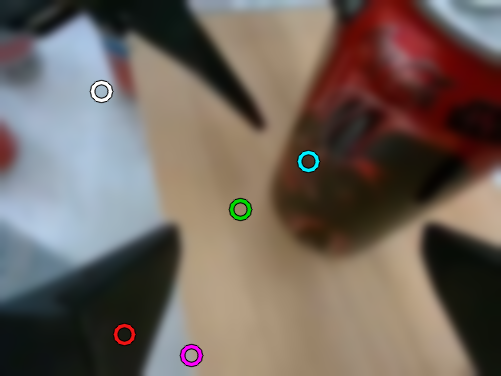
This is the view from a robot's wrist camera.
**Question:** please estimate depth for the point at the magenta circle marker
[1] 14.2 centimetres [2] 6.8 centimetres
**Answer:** [1]

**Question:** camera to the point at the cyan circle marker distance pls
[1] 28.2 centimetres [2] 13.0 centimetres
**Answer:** [2]

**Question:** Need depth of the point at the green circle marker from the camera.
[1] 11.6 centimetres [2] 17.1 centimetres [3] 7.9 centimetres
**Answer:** [2]

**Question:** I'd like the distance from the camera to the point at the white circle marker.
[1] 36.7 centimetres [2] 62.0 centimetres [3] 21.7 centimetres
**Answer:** [1]

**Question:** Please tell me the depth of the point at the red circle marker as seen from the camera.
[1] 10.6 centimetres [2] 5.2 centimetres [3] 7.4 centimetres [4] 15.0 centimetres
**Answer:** [3]

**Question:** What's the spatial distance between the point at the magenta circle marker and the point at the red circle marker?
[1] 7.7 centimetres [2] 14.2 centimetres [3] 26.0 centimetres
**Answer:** [1]

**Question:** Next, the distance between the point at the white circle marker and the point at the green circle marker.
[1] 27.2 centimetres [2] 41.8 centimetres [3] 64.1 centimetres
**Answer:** [1]

